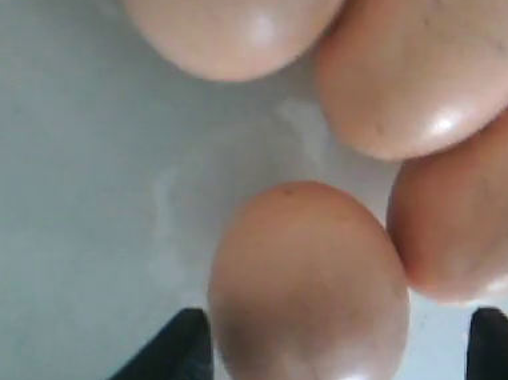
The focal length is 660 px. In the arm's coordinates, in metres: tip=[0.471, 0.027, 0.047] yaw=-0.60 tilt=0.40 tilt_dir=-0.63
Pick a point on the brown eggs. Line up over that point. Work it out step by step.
Brown eggs: at (311, 299)
Where the gripper would land: (338, 342)
Gap right in the picture ~ -0.004 m
Gap up in the picture ~ 0.008 m
Picture right, in the arm's axes = (cos(yaw), sin(yaw)) = (cos(-0.60), sin(-0.60)) = (0.825, -0.565)
Picture up, in the arm's axes = (-sin(yaw), cos(yaw)) = (0.565, 0.825)
Move = gap right * picture right + gap up * picture up = -0.004 * (0.825, -0.565) + 0.008 * (0.565, 0.825) = (0.001, 0.009) m
Goal = tip + move = (0.471, 0.027) + (0.001, 0.009) = (0.472, 0.036) m
Distance to move = sqrt(0.001**2 + 0.009**2) = 0.009 m
Lined up to begin with (within 0.02 m)? 0.009 < 0.02, so yes
